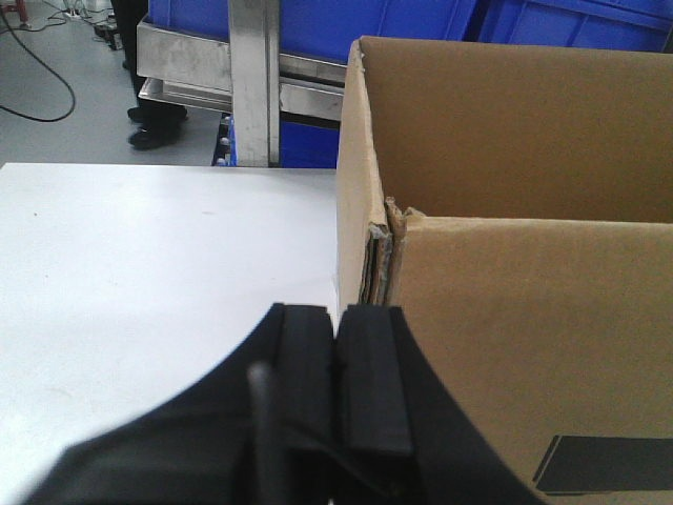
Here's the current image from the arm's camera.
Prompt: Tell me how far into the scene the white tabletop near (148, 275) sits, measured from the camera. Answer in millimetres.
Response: 564 mm

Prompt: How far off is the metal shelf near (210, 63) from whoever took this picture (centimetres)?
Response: 70.8 cm

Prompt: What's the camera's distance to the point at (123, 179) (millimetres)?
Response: 710 mm

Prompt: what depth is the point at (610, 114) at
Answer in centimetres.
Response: 47.3 cm

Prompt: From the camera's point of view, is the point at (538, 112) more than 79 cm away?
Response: no

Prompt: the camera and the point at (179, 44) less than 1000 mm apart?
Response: yes

